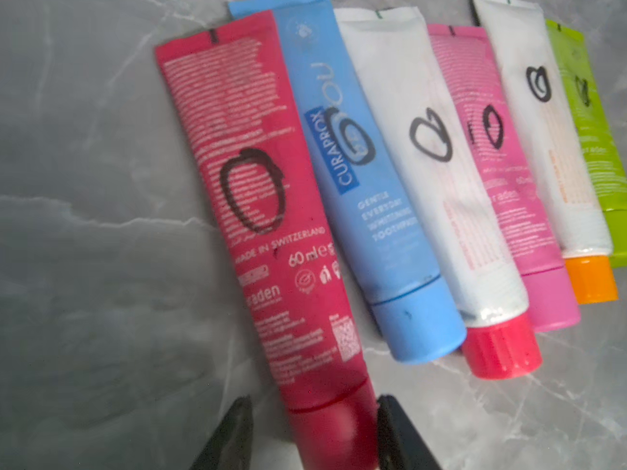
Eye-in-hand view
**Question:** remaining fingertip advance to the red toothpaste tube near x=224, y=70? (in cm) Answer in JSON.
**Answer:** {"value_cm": 5.6}

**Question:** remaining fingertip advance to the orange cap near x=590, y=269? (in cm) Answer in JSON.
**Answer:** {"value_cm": 5.9}

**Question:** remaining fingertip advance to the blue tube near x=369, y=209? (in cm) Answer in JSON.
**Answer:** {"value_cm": 4.0}

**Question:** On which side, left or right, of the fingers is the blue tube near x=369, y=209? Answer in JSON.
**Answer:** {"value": "right"}

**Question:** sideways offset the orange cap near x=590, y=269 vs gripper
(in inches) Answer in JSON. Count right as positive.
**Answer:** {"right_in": 4.7}

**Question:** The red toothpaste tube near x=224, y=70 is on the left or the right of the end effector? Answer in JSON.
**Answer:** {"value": "left"}

